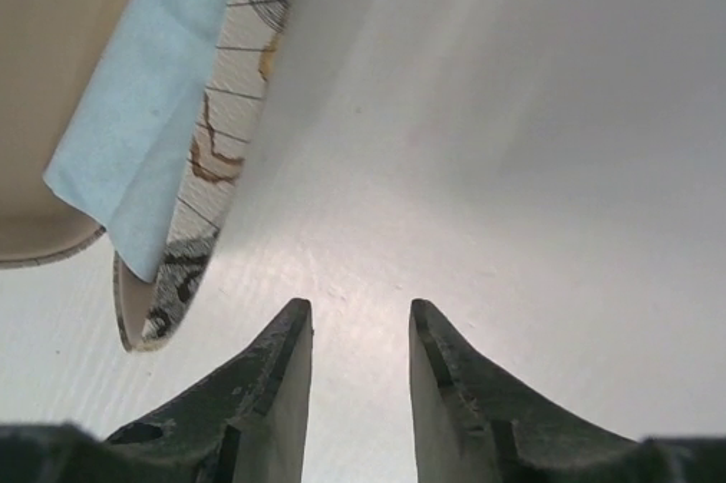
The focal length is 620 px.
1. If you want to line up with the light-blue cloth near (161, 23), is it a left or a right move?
Left
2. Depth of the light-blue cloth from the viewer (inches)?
Approx. 5.9 in
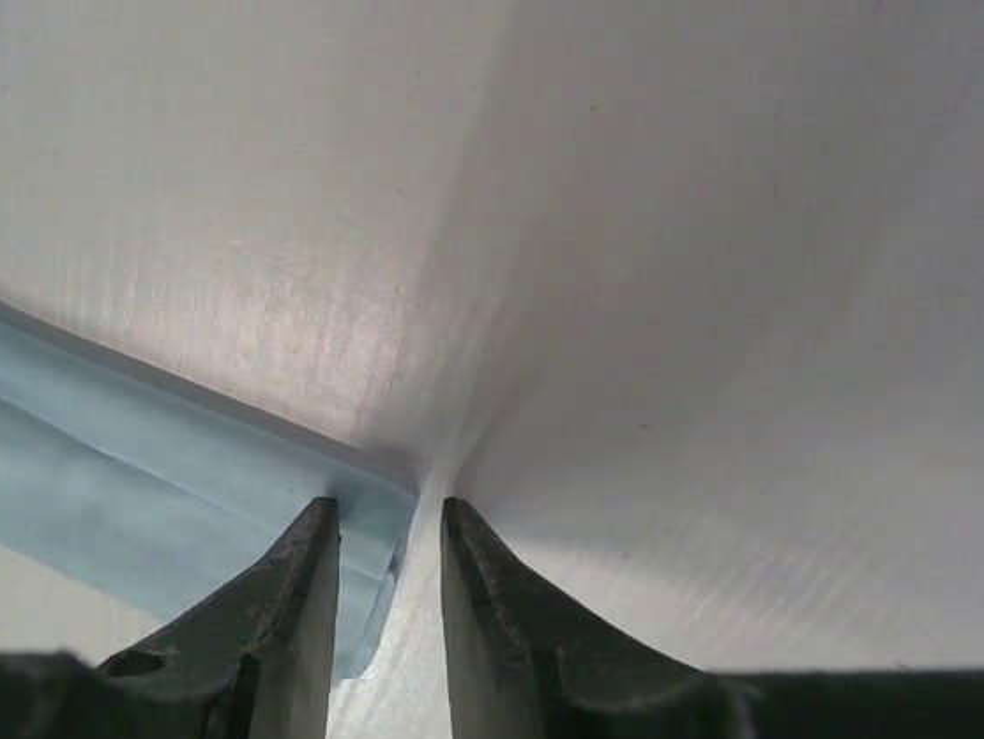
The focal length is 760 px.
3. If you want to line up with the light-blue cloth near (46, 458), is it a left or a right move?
Left
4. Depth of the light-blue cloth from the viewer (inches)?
Approx. 6.9 in
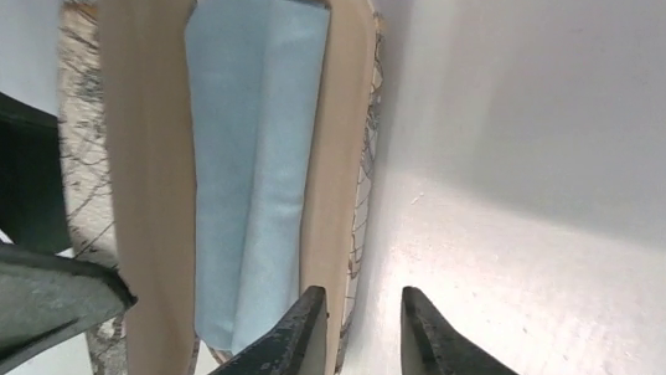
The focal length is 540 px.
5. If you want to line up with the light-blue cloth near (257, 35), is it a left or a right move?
Left
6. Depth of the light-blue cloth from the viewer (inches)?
Approx. 6.3 in
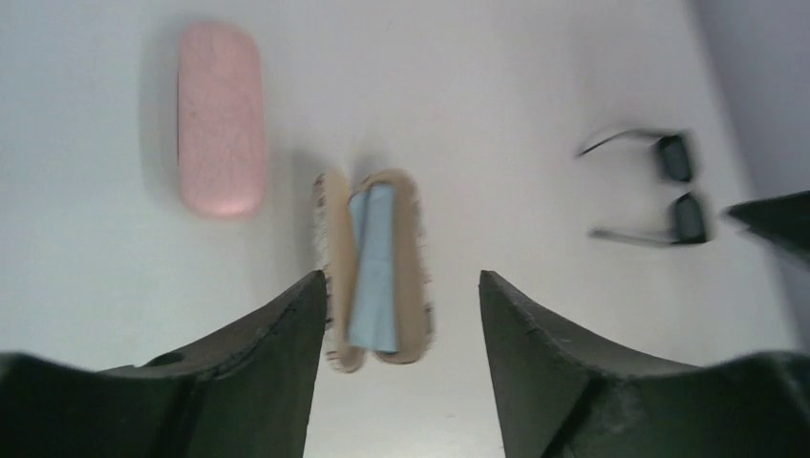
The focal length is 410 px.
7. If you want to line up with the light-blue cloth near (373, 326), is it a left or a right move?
Left
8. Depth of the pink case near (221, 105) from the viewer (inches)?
Approx. 12.1 in
